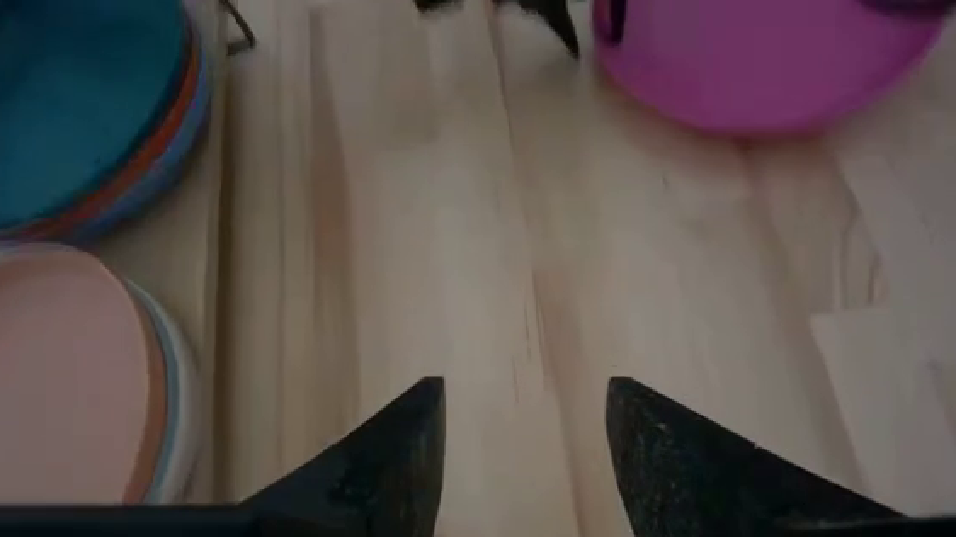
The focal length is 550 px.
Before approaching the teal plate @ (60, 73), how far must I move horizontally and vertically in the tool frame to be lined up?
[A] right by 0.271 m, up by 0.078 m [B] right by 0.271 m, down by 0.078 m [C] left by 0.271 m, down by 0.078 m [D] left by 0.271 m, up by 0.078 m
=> [D] left by 0.271 m, up by 0.078 m
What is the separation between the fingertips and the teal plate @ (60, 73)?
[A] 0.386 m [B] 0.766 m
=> [A] 0.386 m
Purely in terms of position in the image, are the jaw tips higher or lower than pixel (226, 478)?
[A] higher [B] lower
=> [A] higher
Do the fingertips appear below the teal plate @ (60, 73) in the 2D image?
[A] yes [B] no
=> [A] yes
